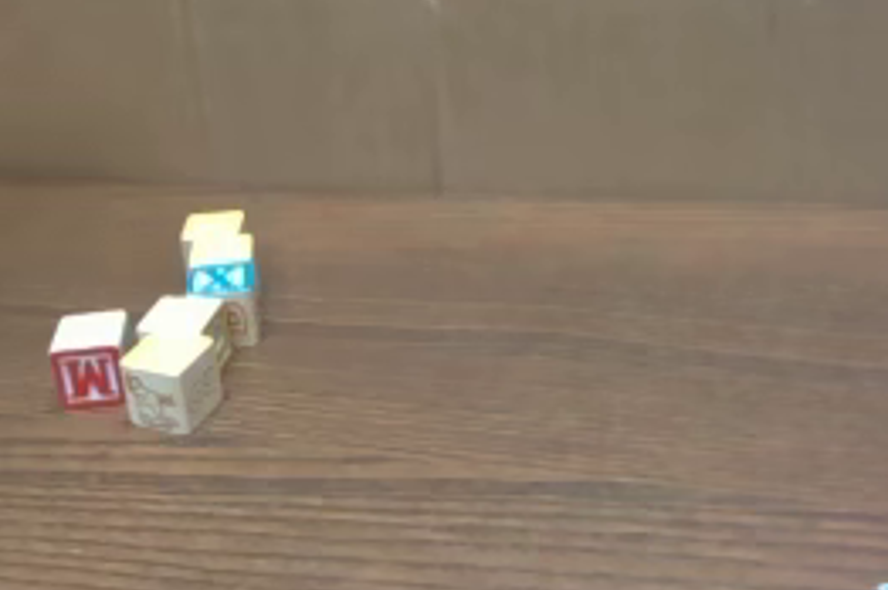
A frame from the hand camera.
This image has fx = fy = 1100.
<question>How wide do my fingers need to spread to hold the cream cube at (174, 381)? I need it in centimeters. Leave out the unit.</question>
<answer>3.8</answer>
